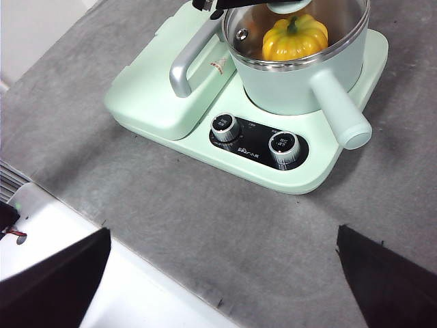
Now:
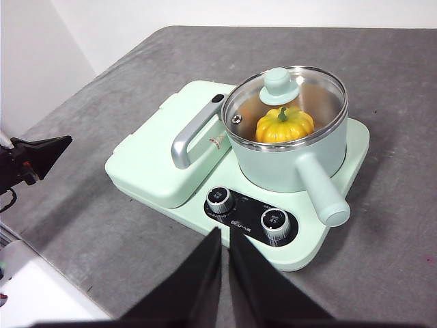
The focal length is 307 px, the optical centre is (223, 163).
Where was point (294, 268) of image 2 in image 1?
[305, 191]
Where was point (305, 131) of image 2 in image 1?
[319, 44]
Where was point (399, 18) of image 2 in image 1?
out of view
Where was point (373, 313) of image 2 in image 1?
[386, 230]
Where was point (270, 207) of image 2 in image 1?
[278, 131]
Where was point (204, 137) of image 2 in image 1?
[205, 61]
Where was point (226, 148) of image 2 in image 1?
[230, 72]
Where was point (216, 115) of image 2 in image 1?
[216, 35]
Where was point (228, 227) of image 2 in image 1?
[235, 155]
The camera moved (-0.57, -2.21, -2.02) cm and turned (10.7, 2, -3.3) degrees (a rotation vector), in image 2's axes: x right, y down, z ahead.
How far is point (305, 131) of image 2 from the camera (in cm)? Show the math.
In image 1: (319, 44)
Lens distortion: small
Without the rotation = (319, 44) rotated by (-10.7, -2, 3.3) degrees = (308, 112)
Disparity in y = 112 − 131 = -19 px
Pixels from centre = 112 − 163 = -51 px
Depth = (focal length × move down − pixels from centre × move ahead) ÷ disparity = (307 × (-2.21) − (-51) × (-2.02)) ÷ (-19) = (-678.47 − 103.02) ÷ (-19) = -781.49 ÷ (-19) = 41.1 cm
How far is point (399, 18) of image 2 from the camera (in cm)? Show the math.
In image 1: out of view, so can't triangulate
Depth by eye ≈ 67.8 cm
